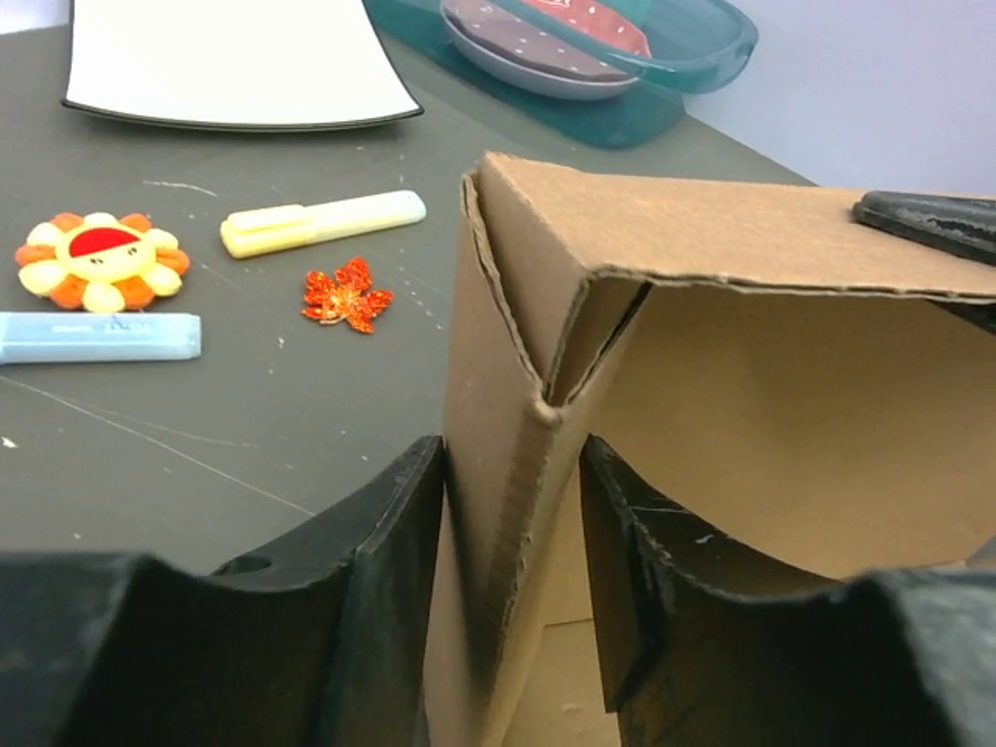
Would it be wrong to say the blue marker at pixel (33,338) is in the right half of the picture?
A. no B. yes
B
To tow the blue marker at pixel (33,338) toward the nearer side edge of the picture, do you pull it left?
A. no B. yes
B
